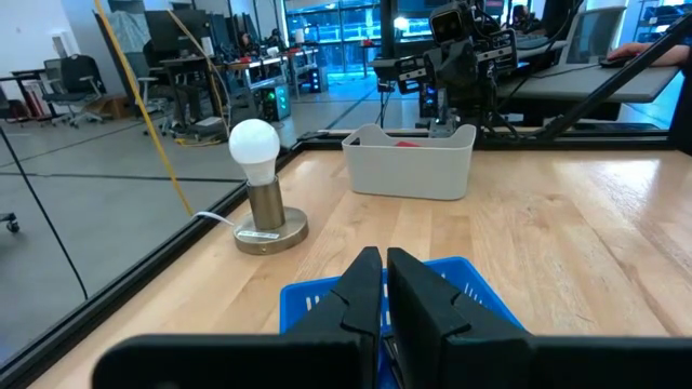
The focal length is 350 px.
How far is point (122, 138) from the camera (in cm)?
463.3
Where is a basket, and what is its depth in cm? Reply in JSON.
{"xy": [422, 172], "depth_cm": 50.6}
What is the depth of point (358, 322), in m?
0.062
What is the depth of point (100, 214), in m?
2.541
